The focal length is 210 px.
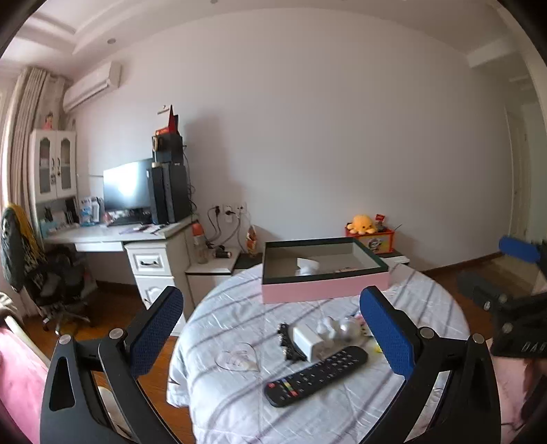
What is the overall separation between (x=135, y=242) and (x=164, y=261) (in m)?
0.21

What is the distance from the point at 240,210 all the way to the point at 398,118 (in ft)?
4.88

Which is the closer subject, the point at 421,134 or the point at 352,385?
the point at 352,385

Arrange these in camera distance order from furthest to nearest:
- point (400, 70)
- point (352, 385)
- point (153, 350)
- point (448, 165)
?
point (448, 165) > point (400, 70) > point (352, 385) > point (153, 350)

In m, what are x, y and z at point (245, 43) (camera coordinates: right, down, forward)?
(-0.220, -1.456, 1.268)

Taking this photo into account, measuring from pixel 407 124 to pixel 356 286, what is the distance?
1649 mm

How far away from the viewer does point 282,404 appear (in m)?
0.18

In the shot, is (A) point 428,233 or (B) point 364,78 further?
(A) point 428,233

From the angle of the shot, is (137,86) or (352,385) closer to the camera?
(352,385)

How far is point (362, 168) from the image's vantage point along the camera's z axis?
1.46 meters

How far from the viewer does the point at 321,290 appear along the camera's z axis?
41.0 cm

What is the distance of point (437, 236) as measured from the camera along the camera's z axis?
5.097 ft

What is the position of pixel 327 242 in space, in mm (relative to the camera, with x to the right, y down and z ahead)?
(163, 60, 630)

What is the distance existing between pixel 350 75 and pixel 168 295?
184.0 cm

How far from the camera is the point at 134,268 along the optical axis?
40.95 inches

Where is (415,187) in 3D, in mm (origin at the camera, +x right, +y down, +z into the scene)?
(1180, -291, 1474)

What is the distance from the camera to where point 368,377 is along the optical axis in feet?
0.67

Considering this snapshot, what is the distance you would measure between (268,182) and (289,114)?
0.53 metres

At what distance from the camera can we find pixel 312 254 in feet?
2.08

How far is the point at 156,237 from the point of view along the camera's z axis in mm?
990

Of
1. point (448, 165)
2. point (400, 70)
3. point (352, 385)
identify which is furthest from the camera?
point (448, 165)

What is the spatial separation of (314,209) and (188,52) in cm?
170.3

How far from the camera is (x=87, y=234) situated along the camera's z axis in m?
1.11
